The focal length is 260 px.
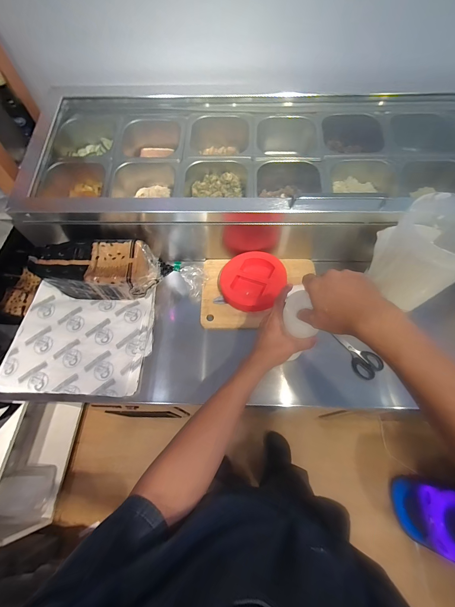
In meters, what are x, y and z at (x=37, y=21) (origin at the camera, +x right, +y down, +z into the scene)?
(-0.473, -0.702, 0.641)

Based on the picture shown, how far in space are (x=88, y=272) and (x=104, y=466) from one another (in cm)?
116.1

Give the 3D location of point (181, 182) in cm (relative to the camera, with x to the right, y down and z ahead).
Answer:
(-11.2, -29.4, 62.8)

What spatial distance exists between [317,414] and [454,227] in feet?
3.412

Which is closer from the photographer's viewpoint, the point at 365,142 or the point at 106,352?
the point at 106,352

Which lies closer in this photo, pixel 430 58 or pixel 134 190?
pixel 134 190

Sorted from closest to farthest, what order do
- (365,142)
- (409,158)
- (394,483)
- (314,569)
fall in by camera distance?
(314,569) < (409,158) < (365,142) < (394,483)

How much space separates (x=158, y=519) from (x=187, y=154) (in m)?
0.727

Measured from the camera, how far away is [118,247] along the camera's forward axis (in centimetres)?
60.3

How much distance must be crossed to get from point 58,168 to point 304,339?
2.428ft

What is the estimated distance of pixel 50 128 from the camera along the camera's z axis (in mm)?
671

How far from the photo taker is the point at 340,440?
127.1cm

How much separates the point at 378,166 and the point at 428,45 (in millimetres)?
688

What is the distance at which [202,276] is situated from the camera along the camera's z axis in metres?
0.668

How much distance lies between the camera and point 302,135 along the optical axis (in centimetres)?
70.0

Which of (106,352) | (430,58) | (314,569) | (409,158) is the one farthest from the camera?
(430,58)

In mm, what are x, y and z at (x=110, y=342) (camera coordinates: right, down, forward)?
(-275, 91, 606)

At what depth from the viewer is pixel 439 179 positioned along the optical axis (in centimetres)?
67.6

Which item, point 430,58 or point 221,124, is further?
point 430,58

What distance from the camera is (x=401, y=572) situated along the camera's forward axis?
1.060m

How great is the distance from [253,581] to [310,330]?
1.041 feet

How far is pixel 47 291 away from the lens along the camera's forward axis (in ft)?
2.208

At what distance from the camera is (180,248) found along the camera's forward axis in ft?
2.500
